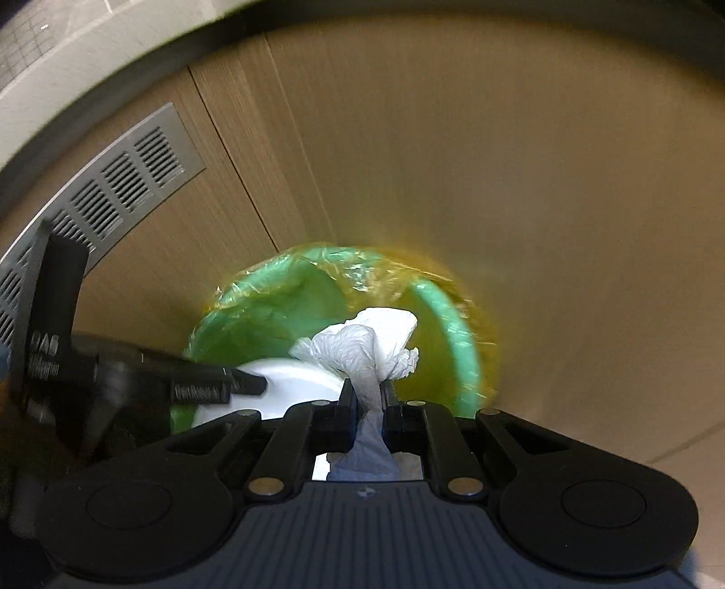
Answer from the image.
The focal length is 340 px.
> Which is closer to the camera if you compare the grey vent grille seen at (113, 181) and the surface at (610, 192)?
The surface at (610, 192).
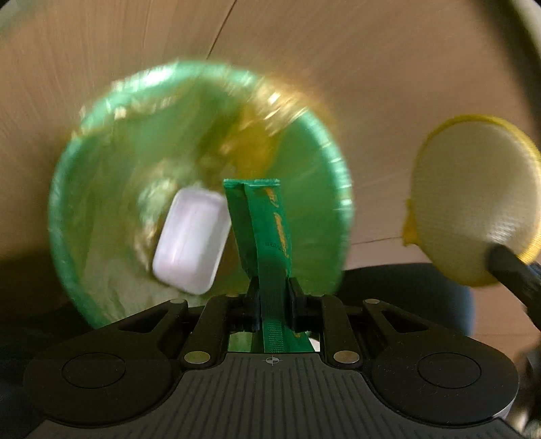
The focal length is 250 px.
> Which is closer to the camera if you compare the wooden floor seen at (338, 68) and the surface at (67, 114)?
The surface at (67, 114).
